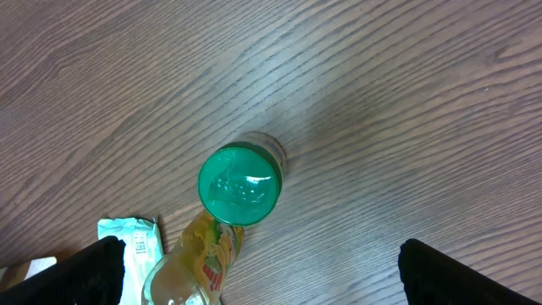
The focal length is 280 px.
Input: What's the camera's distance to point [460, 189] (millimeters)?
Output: 274
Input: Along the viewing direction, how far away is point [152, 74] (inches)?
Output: 11.4
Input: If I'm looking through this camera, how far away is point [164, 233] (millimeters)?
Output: 326
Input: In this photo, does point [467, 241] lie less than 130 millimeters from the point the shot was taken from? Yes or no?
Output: No
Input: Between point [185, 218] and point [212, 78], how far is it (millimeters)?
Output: 162
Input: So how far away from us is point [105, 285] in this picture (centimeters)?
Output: 8.4
